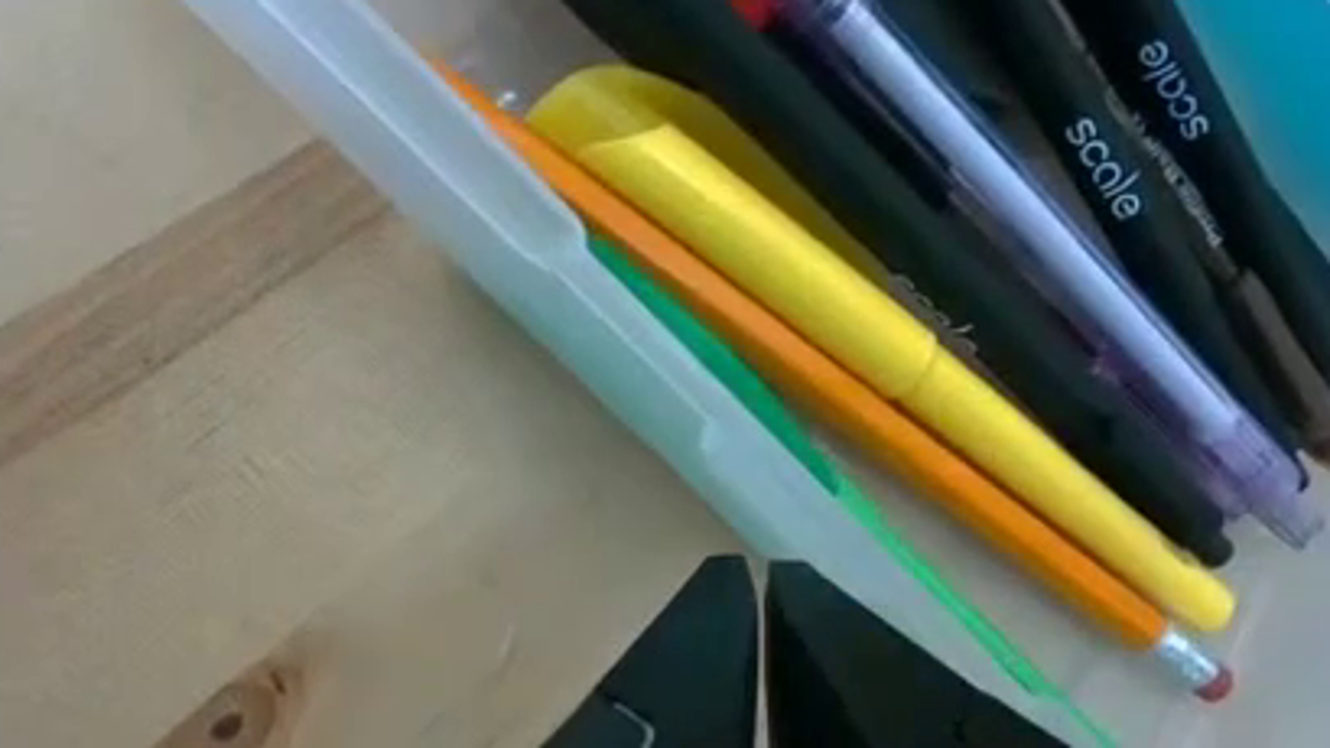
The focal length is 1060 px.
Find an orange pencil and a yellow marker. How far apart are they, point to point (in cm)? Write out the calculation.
Orange pencil: at (801, 372), depth ≈ 15.0 cm
Yellow marker: at (593, 118), depth ≈ 14.3 cm
Gap across the image ≈ 4.5 cm
Depth gap = 15.0 - 14.3 = 0.7 cm
Straight-line distance = √(gap across the image² + depth gap²) = √(4.5² + 0.7²) = 4.6 cm
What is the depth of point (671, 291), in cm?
14.6
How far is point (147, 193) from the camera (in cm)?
12.4
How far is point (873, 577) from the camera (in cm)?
15.2
